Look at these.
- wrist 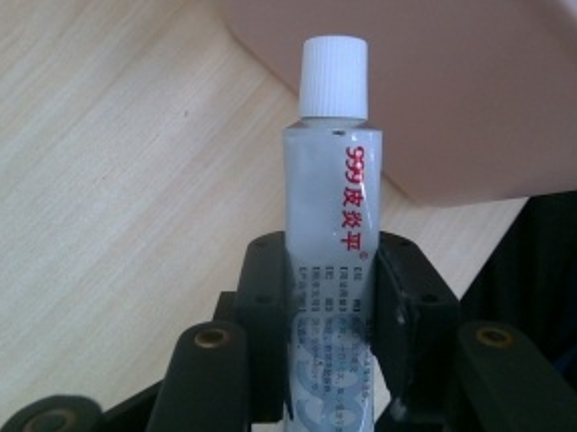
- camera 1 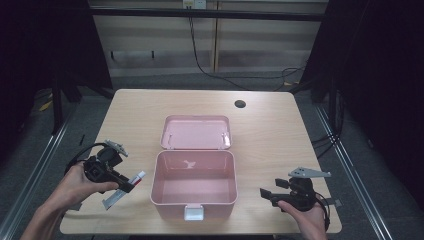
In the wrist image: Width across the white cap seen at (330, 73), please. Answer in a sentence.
It's about 1.4 centimeters across.
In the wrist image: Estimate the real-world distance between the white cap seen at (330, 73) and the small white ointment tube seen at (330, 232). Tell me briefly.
About 3.2 centimeters, straight-line.
